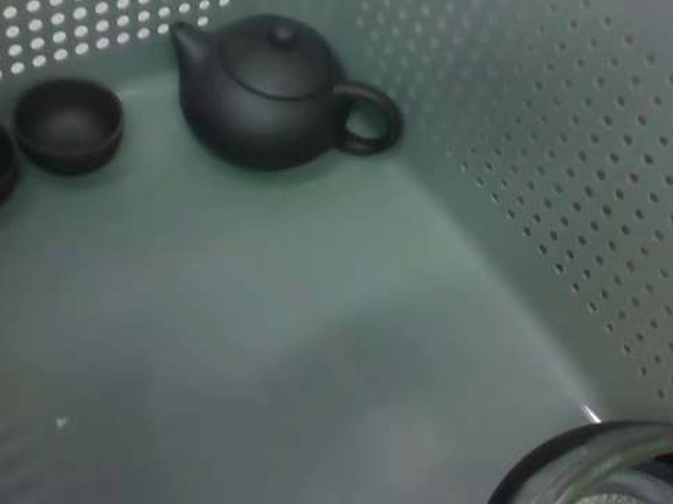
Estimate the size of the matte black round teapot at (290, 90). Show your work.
Real size ≈ 8.7 cm
Opposite edges: (180, 100), (365, 84)
Size in pixels = √((365 − 180)² + (100 − 84)²) = 186 px
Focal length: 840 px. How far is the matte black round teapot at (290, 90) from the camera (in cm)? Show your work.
Depth = focal length × real size ÷ size in pixels = 840 × 8.7 ÷ 186 = 39.3 cm
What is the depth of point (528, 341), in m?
0.371
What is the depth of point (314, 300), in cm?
36.8
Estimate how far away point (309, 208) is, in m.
0.399
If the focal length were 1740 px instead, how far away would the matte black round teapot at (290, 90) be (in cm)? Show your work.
Depth = focal length × real size ÷ size in pixels = 1740 × 8.7 ÷ 186 = 81.4 cm
